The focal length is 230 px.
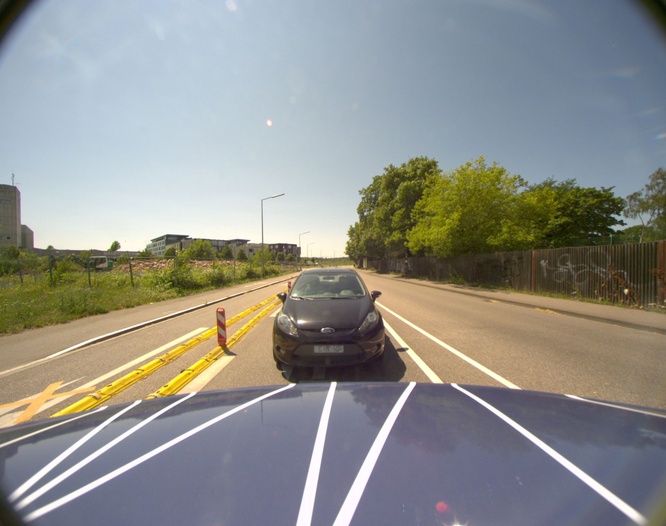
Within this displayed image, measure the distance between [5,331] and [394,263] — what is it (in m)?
29.7

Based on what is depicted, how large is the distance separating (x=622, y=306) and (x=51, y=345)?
15369mm

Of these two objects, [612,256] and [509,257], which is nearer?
[612,256]

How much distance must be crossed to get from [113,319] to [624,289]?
15610mm

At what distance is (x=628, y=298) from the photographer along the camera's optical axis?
7.52 m

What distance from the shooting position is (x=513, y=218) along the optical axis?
13798mm

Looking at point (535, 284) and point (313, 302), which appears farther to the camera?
point (535, 284)

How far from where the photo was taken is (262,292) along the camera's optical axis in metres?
14.6

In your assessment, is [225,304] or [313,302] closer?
[313,302]

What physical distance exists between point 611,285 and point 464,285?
24.3 feet

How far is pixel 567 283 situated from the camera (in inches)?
371

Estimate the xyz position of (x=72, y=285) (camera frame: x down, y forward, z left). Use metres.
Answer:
(1.25, 14.24, 15.93)

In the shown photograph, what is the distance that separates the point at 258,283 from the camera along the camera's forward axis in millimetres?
19868

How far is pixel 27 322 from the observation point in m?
5.85

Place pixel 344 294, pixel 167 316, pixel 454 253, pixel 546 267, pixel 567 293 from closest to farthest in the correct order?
pixel 344 294 → pixel 167 316 → pixel 567 293 → pixel 546 267 → pixel 454 253

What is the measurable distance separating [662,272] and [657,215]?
72.8 metres

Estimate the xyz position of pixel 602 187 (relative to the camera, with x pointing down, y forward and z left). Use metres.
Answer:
(-14.73, 44.34, -50.95)

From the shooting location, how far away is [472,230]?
16.3 meters

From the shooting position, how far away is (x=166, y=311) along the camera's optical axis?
8.44m

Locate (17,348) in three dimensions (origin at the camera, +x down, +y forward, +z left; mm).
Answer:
(1736, 4892, 6621)

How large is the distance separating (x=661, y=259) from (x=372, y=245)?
83.6 ft

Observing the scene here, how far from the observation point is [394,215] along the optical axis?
25247 millimetres

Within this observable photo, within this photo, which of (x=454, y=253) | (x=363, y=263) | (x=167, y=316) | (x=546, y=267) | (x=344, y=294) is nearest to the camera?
(x=344, y=294)
